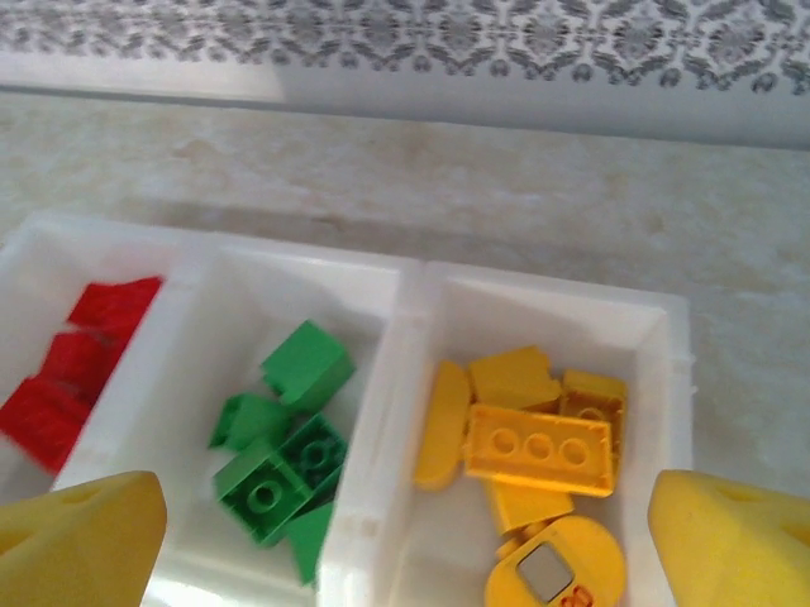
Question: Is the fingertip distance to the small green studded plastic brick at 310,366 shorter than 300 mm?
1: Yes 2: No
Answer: 1: Yes

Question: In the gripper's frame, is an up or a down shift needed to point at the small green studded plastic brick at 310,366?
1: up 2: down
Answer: 2: down

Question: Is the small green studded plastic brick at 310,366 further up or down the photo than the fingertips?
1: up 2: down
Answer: 1: up

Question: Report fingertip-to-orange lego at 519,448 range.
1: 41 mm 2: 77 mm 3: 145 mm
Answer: 3: 145 mm

